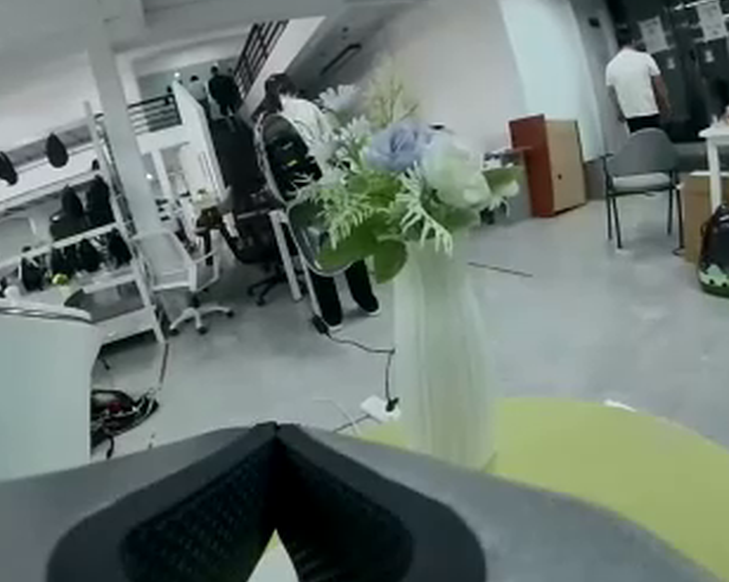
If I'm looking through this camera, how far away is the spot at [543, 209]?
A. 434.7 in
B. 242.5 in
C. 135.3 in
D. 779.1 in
C. 135.3 in
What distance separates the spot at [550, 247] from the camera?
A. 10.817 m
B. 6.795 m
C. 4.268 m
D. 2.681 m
D. 2.681 m
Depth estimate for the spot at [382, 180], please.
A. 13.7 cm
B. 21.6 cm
B. 21.6 cm
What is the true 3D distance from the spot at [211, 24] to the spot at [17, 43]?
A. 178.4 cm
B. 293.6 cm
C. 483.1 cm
A. 178.4 cm
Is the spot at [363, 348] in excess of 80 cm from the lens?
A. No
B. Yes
B. Yes
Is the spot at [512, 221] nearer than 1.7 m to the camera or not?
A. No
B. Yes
A. No
